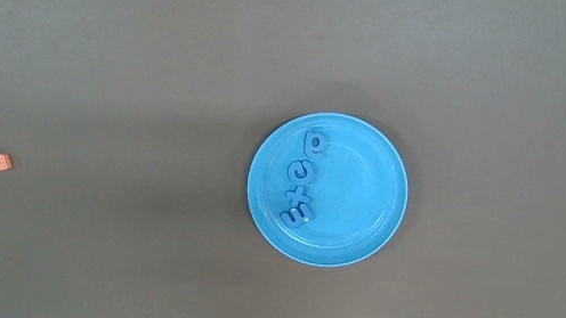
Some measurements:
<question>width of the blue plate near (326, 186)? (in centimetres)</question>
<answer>Roughly 19.7 cm</answer>
